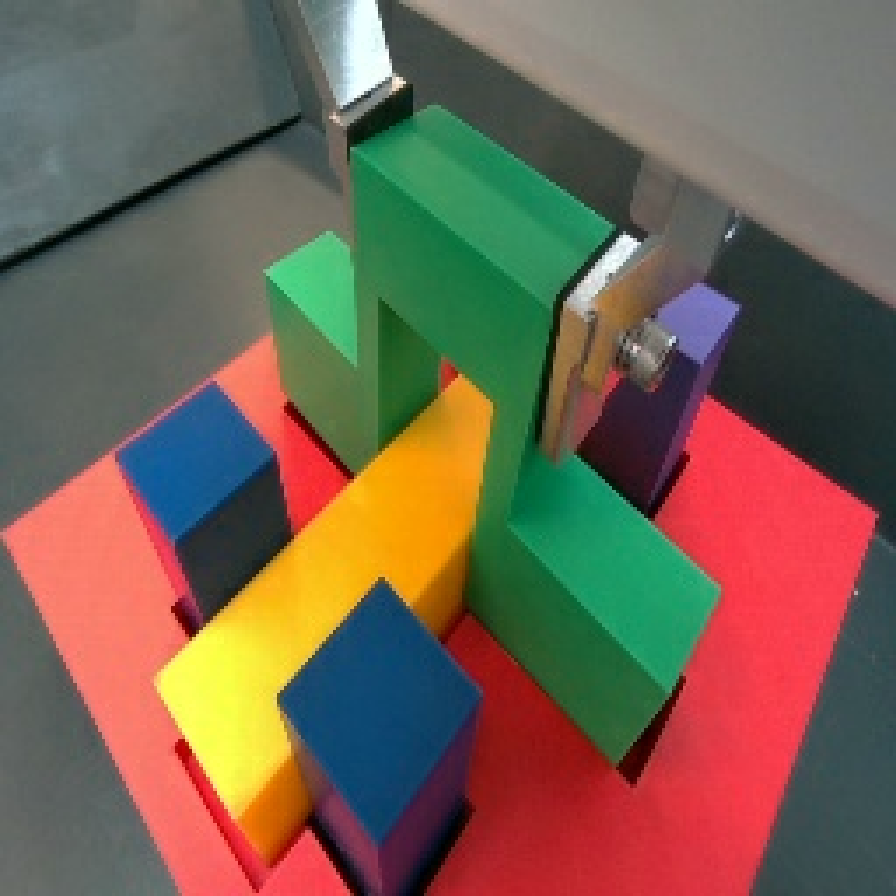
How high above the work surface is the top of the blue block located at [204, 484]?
10.9 centimetres
